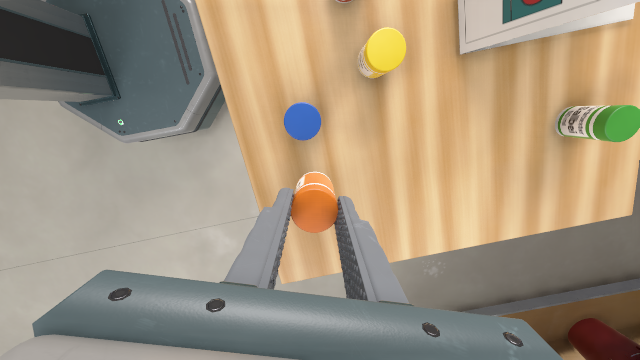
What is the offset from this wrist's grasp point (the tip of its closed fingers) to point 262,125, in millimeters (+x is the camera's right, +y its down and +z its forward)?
(-65, -87, 95)

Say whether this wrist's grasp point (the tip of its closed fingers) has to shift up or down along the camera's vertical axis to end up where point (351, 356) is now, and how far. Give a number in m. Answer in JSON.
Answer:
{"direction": "down", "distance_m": 0.019}

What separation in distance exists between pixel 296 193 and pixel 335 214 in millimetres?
35

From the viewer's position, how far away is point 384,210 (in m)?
0.34

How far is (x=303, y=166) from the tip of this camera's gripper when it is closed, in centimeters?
11.7

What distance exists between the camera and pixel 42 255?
128.6 cm

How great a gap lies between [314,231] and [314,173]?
0.06m

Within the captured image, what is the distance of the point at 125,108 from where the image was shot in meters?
0.85

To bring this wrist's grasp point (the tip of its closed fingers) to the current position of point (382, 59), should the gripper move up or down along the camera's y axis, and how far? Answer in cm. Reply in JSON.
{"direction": "up", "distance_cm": 13.3}

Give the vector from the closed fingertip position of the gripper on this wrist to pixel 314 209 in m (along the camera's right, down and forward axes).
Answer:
(0.001, 0.001, -0.016)

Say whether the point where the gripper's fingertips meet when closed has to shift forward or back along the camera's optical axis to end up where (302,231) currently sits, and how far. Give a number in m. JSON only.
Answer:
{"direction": "forward", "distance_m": 0.134}

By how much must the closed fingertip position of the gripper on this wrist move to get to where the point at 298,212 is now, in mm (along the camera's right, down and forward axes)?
(-12, 4, -16)

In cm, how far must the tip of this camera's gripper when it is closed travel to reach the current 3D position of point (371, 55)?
14.8

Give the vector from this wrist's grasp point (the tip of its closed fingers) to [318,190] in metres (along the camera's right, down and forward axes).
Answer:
(0.004, -0.013, -0.020)

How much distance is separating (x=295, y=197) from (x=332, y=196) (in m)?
0.03

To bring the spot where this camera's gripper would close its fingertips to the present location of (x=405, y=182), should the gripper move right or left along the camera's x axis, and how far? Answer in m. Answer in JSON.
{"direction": "right", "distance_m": 0.116}

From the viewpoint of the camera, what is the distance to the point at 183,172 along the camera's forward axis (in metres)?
1.18

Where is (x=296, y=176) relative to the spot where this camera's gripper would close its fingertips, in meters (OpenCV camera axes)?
(-0.025, -0.026, 0.113)

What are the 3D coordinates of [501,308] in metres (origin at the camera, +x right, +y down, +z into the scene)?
(0.973, 0.689, 1.333)

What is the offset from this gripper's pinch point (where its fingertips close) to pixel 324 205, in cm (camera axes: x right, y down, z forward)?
(0.8, -0.2, -1.7)
